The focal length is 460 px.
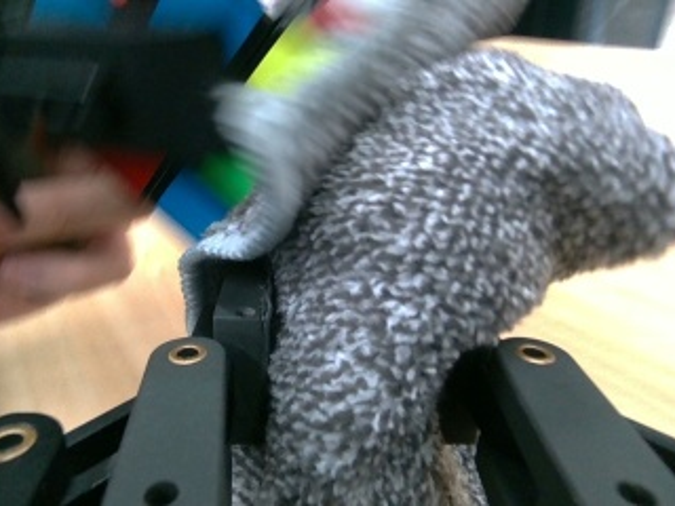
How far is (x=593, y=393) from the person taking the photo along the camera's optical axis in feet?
0.225

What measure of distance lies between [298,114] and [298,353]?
39 millimetres

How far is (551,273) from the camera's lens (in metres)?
0.080

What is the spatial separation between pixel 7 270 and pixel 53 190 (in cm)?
3.6

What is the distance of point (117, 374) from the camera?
23.6 cm

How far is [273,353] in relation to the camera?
3.02 inches

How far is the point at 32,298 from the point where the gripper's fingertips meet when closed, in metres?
0.111

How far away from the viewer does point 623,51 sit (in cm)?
45.5

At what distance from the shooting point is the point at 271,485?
7.3cm

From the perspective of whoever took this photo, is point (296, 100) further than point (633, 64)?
No

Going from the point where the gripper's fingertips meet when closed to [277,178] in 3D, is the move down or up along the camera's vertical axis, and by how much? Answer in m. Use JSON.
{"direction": "up", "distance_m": 0.019}

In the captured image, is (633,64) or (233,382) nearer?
(233,382)

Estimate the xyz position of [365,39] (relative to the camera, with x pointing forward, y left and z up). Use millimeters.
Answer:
(77, -5, 36)

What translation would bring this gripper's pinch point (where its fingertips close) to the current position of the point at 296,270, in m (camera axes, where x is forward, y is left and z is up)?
(-0.034, 0.006, 0.003)

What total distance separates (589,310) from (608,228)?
0.172 meters

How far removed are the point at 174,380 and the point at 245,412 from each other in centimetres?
1.5

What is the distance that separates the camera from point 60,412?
223mm

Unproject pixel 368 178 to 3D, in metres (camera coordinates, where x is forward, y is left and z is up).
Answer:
(0.075, -0.005, 0.012)

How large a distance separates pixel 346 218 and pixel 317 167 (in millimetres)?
11

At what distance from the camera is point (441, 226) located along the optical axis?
0.072 m

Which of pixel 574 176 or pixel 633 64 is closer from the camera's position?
pixel 574 176

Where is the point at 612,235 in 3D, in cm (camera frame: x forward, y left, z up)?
(7.9, -4.5, 0.3)

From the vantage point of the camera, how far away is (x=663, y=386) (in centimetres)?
19.5

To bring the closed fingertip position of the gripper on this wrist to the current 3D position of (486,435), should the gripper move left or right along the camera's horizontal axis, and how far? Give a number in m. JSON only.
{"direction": "right", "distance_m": 0.026}

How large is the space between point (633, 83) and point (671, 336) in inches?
10.96
